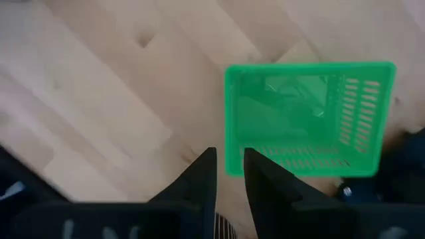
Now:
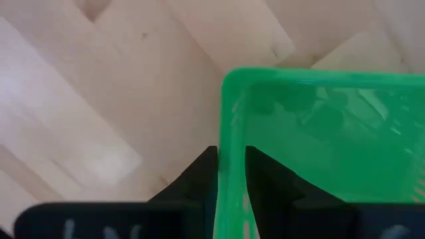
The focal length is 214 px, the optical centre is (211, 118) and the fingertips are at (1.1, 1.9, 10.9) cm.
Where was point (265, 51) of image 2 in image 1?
[244, 58]
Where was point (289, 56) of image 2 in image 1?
[258, 61]
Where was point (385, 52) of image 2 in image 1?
[309, 54]
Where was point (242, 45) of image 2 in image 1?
[231, 55]
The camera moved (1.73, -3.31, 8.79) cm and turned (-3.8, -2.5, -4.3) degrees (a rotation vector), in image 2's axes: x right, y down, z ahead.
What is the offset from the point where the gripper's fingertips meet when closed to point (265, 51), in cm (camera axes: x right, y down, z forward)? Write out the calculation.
Match in image 1: (244, 58)
Lens distortion: small
Without the rotation = (244, 58) rotated by (3.8, 2.5, 4.3) degrees = (260, 45)
Disparity in y = 45 - 51 = -6 px, too small to triangulate
Depth ~ 12.1 cm
Right of the camera = (x - centre x) * depth / focal length = (265 - 211) * 12.1 / 214 = 3.1 cm
Down from the camera = (y - centre y) * depth / focal length = (51 - 118) * 12.1 / 214 = -3.8 cm
From the fingertips = (right, down, depth) - fingertips = (3.1, -3.8, 12.1) - (1.1, 1.9, 10.9) = (2.0, -5.7, 1.2) cm
Is that point where the fingertips would close? no
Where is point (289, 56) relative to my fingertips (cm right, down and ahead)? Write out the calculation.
Match in image 1: (258, 61)
Lens distortion: small
Without the rotation = (258, 61) rotated by (3.8, 2.5, 4.3) degrees = (274, 49)
Disparity in x = 274 - 289 = -15 px
Pixels from centre = 274 - 211 = 63 px
Depth = (focal length * move right - pixels from centre * move ahead) / disparity = (214 * 1.73 - 63 * 8.79) / (-15) = (370.22 - 553.77) / (-15) = -183.55 / (-15) = 12.2 cm
Right of the camera = (x - centre x) * depth / focal length = (289 - 211) * 12.2 / 214 = 4.4 cm
Down from the camera = (y - centre y) * depth / focal length = (56 - 118) * 12.2 / 214 = -3.5 cm
From the fingertips = (right, down, depth) - fingertips = (4.4, -3.5, 12.2) - (1.1, 1.9, 10.9) = (3.3, -5.4, 1.3) cm
Is that point where the fingertips would close? no
